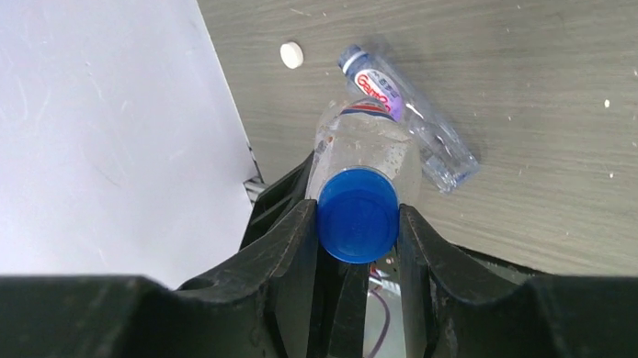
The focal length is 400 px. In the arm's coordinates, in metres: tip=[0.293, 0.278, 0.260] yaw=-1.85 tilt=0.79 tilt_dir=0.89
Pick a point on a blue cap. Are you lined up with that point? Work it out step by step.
Blue cap: at (358, 200)
Where the gripper would land if lowered vertically: (413, 174)
Gap right in the image ≈ 0.008 m, ignoring height (the point only appears left of the landing spot because of the viewpoint)
Gap up in the image ≈ 0.015 m, ignoring height (the point only appears below the landing spot because of the viewpoint)
Image right, in the arm's axes = (cos(yaw), sin(yaw)) = (cos(-1.85), sin(-1.85)) = (-0.276, -0.961)
Image up, in the arm's axes = (-sin(yaw), cos(yaw)) = (0.961, -0.276)
Move = gap right × image right + gap up × image up = 0.008 × (-0.276, -0.961) + 0.015 × (0.961, -0.276) = (0.012, -0.012) m
Goal = tip + move = (0.293, 0.278) + (0.012, -0.012) = (0.305, 0.266) m
Distance to move = √(0.012² + (-0.012)²) = 0.017 m
Lined up (within 0.02 m)? 0.017 < 0.02, so yes
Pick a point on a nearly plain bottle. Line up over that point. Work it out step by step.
Nearly plain bottle: at (450, 165)
Where the gripper would land if lowered vertically: (413, 174)
Gap right in the image ≈ -0.084 m, ignoring height (the point only appears right of the landing spot because of the viewpoint)
Gap up in the image ≈ -0.127 m, ignoring height (the point only appears above the landing spot because of the viewpoint)
Image right, in the arm's axes = (cos(yaw), sin(yaw)) = (cos(-1.85), sin(-1.85)) = (-0.276, -0.961)
Image up, in the arm's axes = (-sin(yaw), cos(yaw)) = (0.961, -0.276)
Move = gap right × image right + gap up × image up = -0.084 × (-0.276, -0.961) + (-0.127) × (0.961, -0.276) = (-0.099, 0.116) m
Goal = tip + move = (0.293, 0.278) + (-0.099, 0.116) = (0.194, 0.394) m
Distance to move = √((-0.099)² + 0.116²) = 0.153 m
Lined up before the move (within 0.02 m)? 0.153 ≥ 0.02, so no
